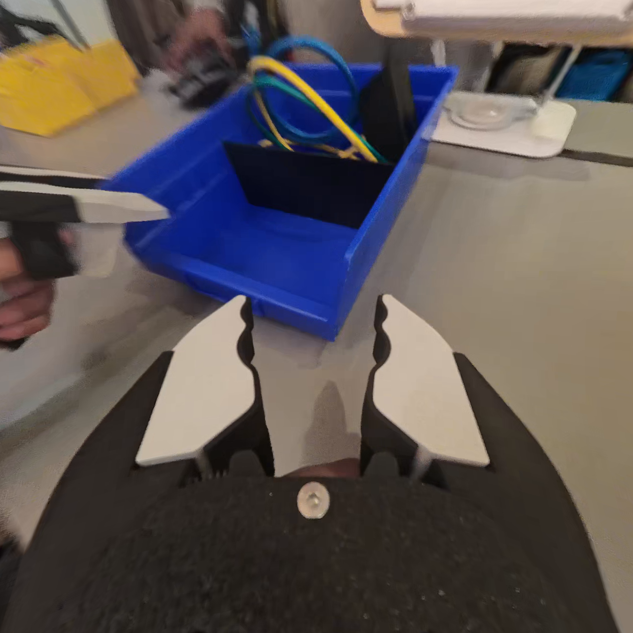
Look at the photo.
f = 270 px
Please report the distance between the lens and pixel (542, 106). Use a full sentence. Answer: The depth at pixel (542, 106) is 0.373 m.
Please report the distance between the lens and pixel (524, 165). Use a full sentence. Answer: The depth at pixel (524, 165) is 0.333 m.
Please report the distance between the lens and pixel (426, 459). Use a full sentence. Answer: The depth at pixel (426, 459) is 0.061 m.
Please report the distance between the lens and pixel (192, 85). Use a full sentence. Answer: The depth at pixel (192, 85) is 0.544 m.
Please report the distance between the lens and pixel (93, 14). Use a full sentence. Answer: The depth at pixel (93, 14) is 3.460 m.
Please report the distance between the lens and pixel (431, 168). Use a full sentence. Answer: The depth at pixel (431, 168) is 0.351 m.
Based on this photo, what's the distance between pixel (542, 106) and pixel (11, 301)? Use a full sentence. Answer: The Euclidean distance from pixel (542, 106) to pixel (11, 301) measures 0.627 m.
What depth would a depth sensor at the camera report for pixel (11, 301)? Use a full sentence. Answer: Along the camera's viewing axis, pixel (11, 301) is 0.180 m out.
